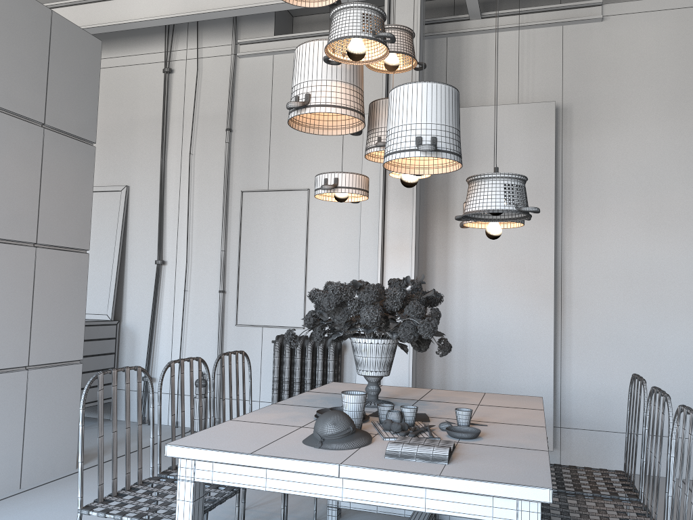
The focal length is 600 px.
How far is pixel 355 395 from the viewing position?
2.30 metres

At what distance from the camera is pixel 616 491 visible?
2.71 metres

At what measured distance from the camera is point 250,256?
588cm

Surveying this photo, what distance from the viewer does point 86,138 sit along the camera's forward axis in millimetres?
4498

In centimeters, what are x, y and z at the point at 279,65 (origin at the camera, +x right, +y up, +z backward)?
(-67, 193, -595)

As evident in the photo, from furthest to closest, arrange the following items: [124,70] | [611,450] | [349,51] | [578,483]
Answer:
[124,70]
[611,450]
[578,483]
[349,51]

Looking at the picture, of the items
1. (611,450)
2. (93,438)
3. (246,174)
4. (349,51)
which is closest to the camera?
(349,51)

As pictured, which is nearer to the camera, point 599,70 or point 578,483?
point 578,483

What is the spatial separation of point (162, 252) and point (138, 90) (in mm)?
1788

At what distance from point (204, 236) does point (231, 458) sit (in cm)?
434

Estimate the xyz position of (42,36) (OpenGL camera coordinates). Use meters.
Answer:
(-2.07, 1.52, -4.08)

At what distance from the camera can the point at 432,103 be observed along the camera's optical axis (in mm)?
2232

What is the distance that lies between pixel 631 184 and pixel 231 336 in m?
3.85

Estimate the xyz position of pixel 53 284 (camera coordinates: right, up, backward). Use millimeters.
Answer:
(-2048, -173, -4200)

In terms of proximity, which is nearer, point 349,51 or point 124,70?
point 349,51

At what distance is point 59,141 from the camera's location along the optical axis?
424 cm

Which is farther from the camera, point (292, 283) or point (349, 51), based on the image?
point (292, 283)

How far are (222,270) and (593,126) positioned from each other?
3615 millimetres

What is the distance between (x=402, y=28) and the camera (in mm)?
3250

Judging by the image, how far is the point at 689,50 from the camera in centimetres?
486

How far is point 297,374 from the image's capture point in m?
5.29

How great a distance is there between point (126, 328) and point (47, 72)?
2.92m

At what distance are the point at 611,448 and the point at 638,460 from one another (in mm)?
209
